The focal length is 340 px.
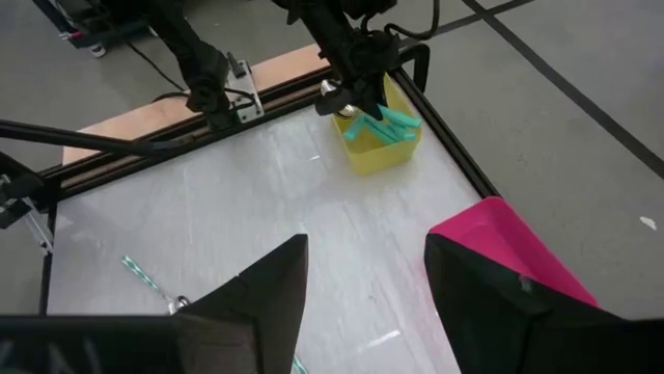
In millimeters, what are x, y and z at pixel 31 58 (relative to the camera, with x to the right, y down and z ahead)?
(-2224, -960, 2449)

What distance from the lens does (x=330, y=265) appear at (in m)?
0.520

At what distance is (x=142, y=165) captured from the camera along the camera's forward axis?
2.170ft

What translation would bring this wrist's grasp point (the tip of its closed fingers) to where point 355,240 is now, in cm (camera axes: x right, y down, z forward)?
(2.5, 6.3, 42.7)

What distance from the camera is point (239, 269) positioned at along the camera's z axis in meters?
0.535

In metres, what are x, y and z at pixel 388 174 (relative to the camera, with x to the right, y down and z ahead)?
(0.097, -0.026, 0.589)

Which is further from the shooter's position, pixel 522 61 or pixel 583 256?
pixel 522 61

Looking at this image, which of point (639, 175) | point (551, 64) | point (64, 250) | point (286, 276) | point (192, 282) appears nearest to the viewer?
point (286, 276)

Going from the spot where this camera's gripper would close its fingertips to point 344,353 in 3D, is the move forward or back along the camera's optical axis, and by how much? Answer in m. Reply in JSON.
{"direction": "forward", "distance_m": 0.345}

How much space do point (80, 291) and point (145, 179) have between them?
222 millimetres

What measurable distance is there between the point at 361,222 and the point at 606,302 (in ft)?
3.913

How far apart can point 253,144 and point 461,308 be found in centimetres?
62.1

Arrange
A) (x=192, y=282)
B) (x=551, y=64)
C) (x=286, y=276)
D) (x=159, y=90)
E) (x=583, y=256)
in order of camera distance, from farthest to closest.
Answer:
(x=159, y=90)
(x=551, y=64)
(x=583, y=256)
(x=192, y=282)
(x=286, y=276)

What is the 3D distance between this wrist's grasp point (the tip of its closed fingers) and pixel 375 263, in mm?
417

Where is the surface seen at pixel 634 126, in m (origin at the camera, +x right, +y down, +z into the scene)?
(1.411, -0.294, 1.554)

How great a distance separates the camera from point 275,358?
7.0cm

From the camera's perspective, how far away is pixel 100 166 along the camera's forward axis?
0.673 m

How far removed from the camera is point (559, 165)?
4.920 ft

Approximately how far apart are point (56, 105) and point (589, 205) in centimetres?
301.2

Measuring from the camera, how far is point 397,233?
53.3cm

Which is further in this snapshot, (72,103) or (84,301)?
(72,103)

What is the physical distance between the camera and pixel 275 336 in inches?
2.73

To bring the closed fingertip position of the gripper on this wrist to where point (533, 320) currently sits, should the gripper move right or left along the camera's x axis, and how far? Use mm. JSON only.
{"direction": "right", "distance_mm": 24}

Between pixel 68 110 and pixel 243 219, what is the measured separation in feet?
7.248

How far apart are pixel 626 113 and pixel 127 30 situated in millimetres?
3073

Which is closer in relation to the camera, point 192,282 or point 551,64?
point 192,282

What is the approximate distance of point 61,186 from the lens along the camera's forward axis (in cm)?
65.7
